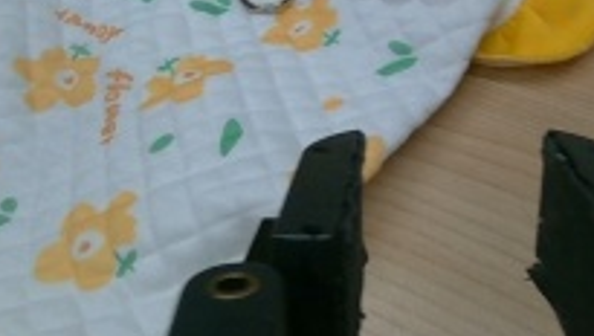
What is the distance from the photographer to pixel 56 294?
173 mm

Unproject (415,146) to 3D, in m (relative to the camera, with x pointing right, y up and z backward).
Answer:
(0.038, 0.007, -0.198)

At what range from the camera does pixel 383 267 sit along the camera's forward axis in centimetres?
17.5

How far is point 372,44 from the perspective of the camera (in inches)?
7.77

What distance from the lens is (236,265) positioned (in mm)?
75

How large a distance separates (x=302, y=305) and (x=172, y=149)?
0.123 m

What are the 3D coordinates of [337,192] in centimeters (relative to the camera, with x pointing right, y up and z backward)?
(0.5, -0.3, -8.2)

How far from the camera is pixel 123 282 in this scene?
16.9 centimetres

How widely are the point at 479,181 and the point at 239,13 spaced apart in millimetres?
105

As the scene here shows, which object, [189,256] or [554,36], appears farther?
[554,36]

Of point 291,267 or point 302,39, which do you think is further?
point 302,39

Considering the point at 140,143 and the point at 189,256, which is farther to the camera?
the point at 140,143

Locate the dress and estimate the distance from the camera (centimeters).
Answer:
(163, 70), 21.6 centimeters

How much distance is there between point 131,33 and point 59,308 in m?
0.105

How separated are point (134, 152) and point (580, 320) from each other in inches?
5.75

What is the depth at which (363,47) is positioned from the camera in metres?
0.198

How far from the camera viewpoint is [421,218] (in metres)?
0.181

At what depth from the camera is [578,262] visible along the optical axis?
7.9cm
